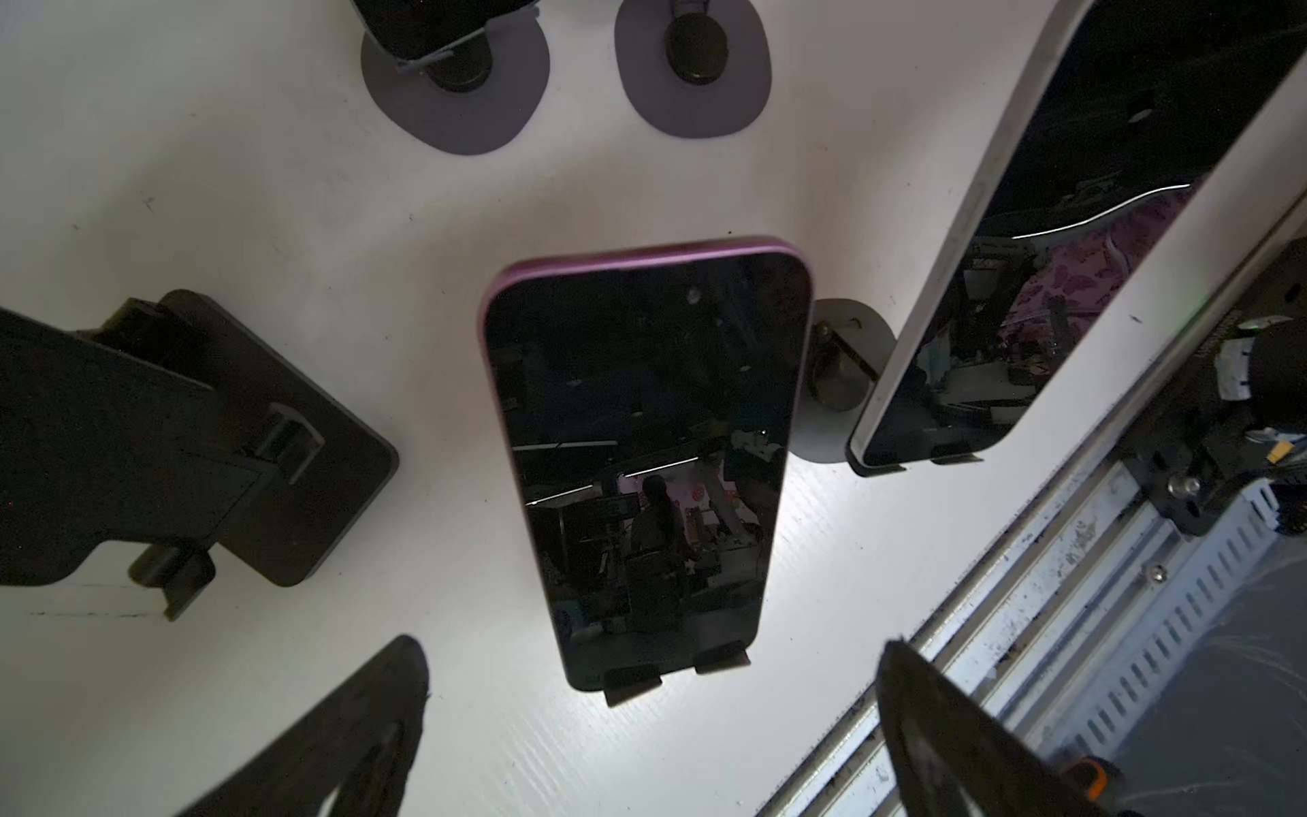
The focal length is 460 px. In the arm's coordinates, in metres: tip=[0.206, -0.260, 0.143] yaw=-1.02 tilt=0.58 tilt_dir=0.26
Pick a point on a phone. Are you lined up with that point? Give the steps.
Phone: at (642, 350)
Where the gripper would land: (625, 595)
Offset right in the picture ≈ -0.002 m
Offset up in the picture ≈ 0.061 m
Picture right, in the arm's axes = (cos(yaw), sin(yaw)) = (cos(-1.02), sin(-1.02)) = (0.523, -0.852)
Picture up, in the arm's axes = (-sin(yaw), cos(yaw)) = (0.852, 0.523)
Move = offset right × picture right + offset up × picture up = -0.002 × (0.523, -0.852) + 0.061 × (0.852, 0.523) = (0.051, 0.034) m
Target = tip + move = (0.206, -0.260) + (0.051, 0.034) = (0.257, -0.226) m
Length of the move = √(0.051² + 0.034²) = 0.061 m
Lined up (within 0.02 m)? 0.061 ≥ 0.02, so no
